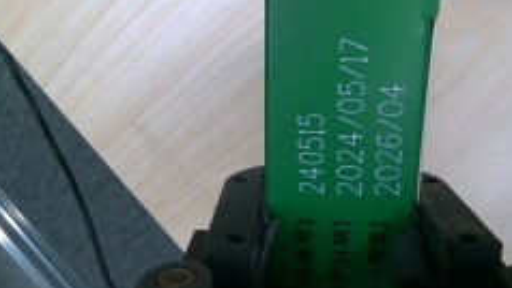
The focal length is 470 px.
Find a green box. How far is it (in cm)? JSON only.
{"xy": [349, 26], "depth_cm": 8.1}
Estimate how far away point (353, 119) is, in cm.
8.5
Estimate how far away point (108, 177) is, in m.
0.975
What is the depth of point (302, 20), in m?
0.081
